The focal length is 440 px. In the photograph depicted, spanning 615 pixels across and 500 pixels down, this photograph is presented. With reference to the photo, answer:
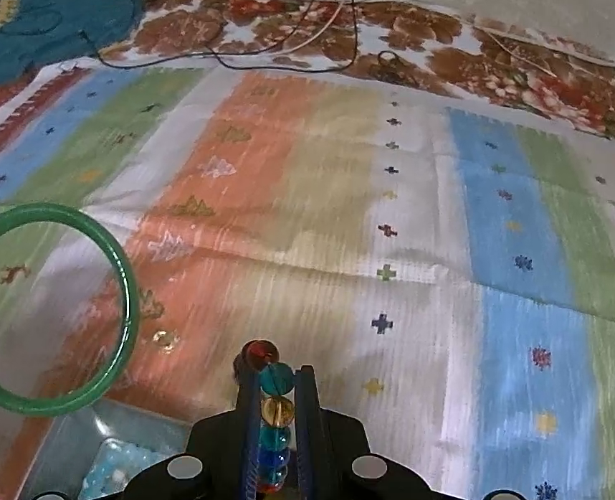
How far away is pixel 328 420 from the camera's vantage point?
0.307ft

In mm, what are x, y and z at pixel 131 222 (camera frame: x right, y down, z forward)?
(-168, -28, 400)

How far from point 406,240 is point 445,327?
102 millimetres

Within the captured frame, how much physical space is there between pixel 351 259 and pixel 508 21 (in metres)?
0.825

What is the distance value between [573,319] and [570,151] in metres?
0.376

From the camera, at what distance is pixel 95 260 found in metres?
0.363

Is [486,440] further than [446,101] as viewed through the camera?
No

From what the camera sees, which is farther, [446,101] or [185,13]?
[185,13]

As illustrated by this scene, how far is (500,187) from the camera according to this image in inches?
19.59

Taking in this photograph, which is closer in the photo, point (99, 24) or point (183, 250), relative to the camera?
point (183, 250)

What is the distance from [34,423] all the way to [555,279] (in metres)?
0.468

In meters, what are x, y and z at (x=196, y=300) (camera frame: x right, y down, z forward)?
(-0.089, 0.040, 0.346)

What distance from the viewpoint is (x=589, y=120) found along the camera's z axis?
2.279 feet

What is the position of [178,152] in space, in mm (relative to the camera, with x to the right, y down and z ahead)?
(-151, -116, 496)

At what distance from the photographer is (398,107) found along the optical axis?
62.2cm

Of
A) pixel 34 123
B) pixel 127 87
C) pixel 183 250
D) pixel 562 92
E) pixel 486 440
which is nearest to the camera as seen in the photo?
pixel 486 440

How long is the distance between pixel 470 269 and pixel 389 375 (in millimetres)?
146

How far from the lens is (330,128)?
21.89 inches

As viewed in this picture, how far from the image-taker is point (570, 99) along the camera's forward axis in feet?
2.362

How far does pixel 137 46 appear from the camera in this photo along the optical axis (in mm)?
770

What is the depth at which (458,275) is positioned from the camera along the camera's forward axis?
1.227 ft

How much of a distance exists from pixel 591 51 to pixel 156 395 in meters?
1.105

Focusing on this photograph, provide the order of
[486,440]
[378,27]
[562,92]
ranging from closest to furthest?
1. [486,440]
2. [562,92]
3. [378,27]
